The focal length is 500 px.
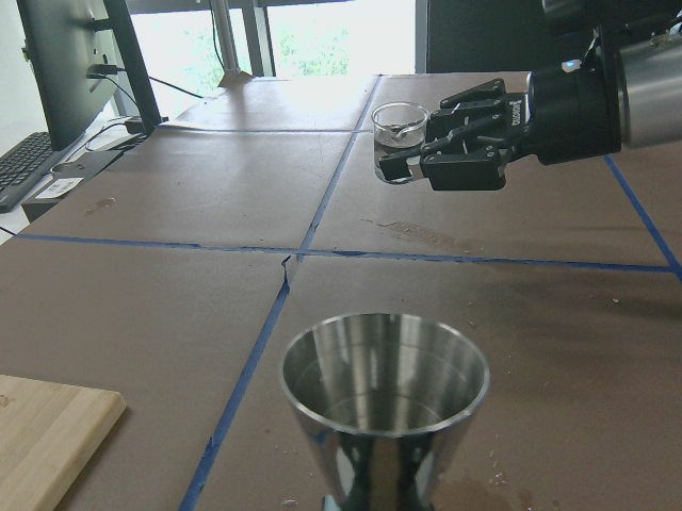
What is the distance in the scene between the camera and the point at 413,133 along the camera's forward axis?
16.05 inches

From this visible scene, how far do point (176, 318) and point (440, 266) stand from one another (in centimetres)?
28.2

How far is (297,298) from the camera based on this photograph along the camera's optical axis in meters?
0.51

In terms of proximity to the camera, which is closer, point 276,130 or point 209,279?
point 209,279

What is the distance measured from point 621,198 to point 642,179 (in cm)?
6.9

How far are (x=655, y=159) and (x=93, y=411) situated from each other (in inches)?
30.87

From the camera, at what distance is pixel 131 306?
518mm

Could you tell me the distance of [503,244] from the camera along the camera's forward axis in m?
0.57

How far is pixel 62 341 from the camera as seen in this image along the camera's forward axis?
1.573 ft

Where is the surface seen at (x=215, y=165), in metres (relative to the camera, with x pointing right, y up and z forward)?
(-0.208, 0.154, 0.821)

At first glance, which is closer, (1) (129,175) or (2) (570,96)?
(2) (570,96)

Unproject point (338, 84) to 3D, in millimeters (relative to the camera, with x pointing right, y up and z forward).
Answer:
(-8, 417, 1187)

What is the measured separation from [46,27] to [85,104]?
17.3 cm

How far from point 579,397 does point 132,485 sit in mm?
336

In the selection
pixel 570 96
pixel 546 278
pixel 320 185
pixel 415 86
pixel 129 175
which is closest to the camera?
pixel 570 96

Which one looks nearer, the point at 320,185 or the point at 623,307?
the point at 623,307

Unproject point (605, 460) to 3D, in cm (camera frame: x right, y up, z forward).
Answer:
(18.1, -13.8, 33.8)

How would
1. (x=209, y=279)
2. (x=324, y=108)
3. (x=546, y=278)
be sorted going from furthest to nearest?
(x=324, y=108) → (x=209, y=279) → (x=546, y=278)

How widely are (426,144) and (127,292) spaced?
357 millimetres

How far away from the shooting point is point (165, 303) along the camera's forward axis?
51.7 cm

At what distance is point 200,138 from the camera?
92.9 centimetres

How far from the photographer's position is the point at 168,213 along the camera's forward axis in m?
0.69

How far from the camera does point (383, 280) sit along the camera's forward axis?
1.724 ft
